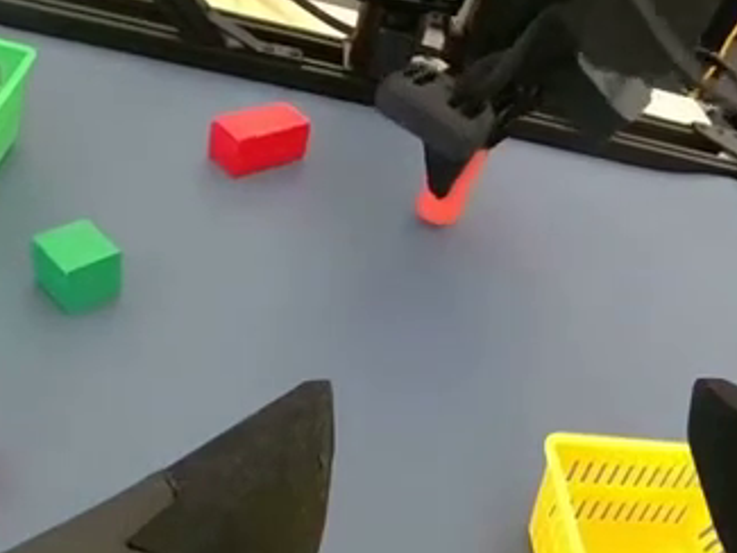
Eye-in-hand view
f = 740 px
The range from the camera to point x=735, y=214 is 60.0 cm.
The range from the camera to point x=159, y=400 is 34.1 cm.
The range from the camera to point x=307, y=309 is 40.5 cm.
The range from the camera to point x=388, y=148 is 54.6 cm.
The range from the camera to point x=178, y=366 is 35.7 cm.
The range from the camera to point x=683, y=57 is 29.5 cm.
